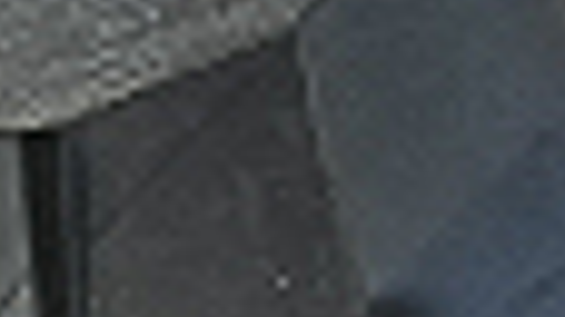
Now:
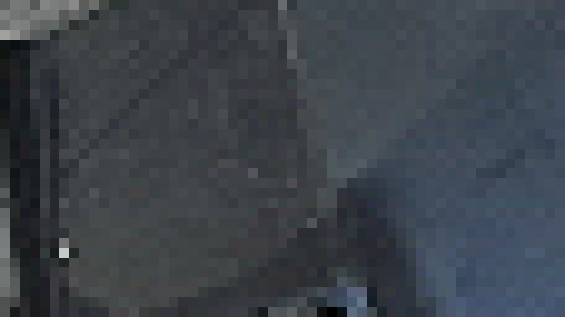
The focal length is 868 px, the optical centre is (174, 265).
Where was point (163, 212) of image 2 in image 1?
[192, 315]
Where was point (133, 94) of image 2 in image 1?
[162, 191]
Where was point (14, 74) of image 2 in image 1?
[43, 163]
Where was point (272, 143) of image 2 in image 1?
[304, 248]
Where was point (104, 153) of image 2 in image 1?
[131, 251]
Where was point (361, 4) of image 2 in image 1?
[396, 115]
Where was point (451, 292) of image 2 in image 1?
out of view
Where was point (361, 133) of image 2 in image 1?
[397, 247]
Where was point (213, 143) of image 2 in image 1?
[243, 246]
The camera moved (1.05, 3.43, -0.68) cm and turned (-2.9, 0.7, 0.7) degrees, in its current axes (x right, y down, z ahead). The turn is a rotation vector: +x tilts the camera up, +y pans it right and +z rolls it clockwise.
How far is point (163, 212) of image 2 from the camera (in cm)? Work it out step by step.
Same point in image 1: (192, 315)
Lens distortion: small
Without the rotation = (192, 315) rotated by (2.9, -0.7, -0.7) degrees = (182, 271)
Shift in y = 271 - 212 = 59 px
Pixels from centre = 271 - 265 = 6 px
Depth = (focal length × move down - pixels from centre × move ahead) / shift = (868 × 3.43 - 6 × (-0.68)) / 59 = (2977.24 - (-4.08)) / 59 = 2981.32 / 59 = 50.5 cm
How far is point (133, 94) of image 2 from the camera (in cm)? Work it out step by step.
Same point in image 1: (162, 191)
Lens distortion: small
Without the rotation = (162, 191) rotated by (2.9, -0.7, -0.7) degrees = (150, 147)
Shift in y = 147 - 94 = 53 px
Pixels from centre = 147 - 265 = -118 px
Depth = (focal length × move down - pixels from centre × move ahead) / shift = (868 × 3.43 - (-118) × (-0.68)) / 53 = (2977.24 - 80.24) / 53 = 2897 / 53 = 54.7 cm
